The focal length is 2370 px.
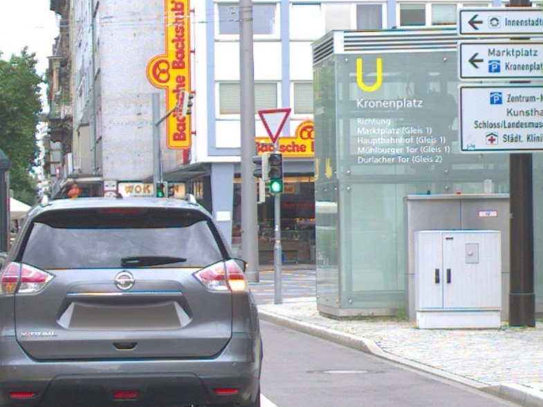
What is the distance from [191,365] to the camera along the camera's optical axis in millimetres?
14348

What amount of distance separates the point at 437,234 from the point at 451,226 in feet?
0.80

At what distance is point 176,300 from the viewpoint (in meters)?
14.4

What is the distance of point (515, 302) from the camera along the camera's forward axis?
32.2 meters

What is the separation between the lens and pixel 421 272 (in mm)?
35992

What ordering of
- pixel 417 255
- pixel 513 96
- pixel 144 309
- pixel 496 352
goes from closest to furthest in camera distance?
pixel 144 309 → pixel 496 352 → pixel 513 96 → pixel 417 255

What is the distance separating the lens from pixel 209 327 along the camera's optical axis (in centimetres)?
1452

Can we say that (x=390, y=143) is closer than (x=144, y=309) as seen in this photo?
No

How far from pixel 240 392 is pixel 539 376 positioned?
30.9ft

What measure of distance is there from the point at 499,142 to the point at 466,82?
3370mm

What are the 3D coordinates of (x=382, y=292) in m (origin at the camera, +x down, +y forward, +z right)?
(1.35, 35.97, 1.69)

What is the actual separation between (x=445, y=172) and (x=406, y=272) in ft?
5.35

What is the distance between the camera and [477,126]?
119 feet

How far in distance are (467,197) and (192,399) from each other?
72.4ft

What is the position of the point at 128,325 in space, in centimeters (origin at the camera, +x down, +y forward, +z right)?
(73, 1436, -87)

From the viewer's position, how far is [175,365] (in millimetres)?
14367

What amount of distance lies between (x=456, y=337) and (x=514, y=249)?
6.58 ft

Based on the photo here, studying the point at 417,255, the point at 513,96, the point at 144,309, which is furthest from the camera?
the point at 417,255

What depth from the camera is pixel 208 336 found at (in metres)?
14.4

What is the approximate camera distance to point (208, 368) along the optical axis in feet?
47.3

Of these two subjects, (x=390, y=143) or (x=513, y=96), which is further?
(x=390, y=143)

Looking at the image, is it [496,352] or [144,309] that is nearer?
[144,309]

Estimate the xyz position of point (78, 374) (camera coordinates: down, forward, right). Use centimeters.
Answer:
(103, 1436, -117)
